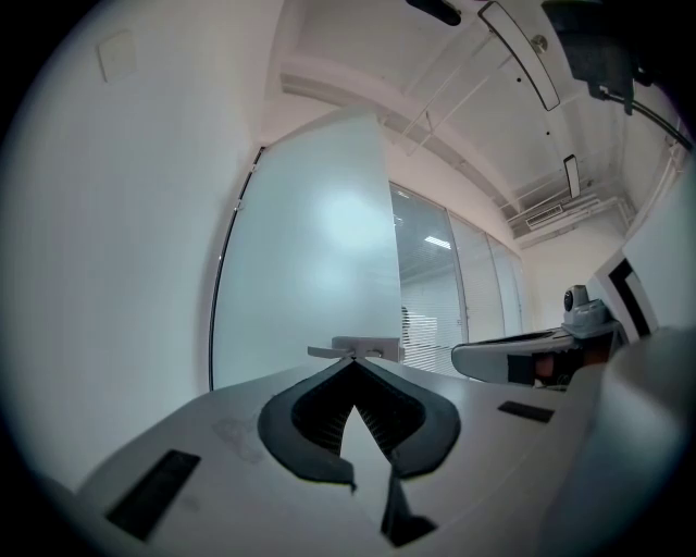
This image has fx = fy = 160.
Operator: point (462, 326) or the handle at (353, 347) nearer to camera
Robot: handle at (353, 347)
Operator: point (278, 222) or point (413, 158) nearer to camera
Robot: point (278, 222)
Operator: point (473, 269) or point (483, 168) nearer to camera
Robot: point (473, 269)
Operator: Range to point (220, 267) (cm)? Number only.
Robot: 73.7
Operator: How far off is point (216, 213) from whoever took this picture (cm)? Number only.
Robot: 69.8
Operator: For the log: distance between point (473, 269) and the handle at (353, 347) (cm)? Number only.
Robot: 196.6
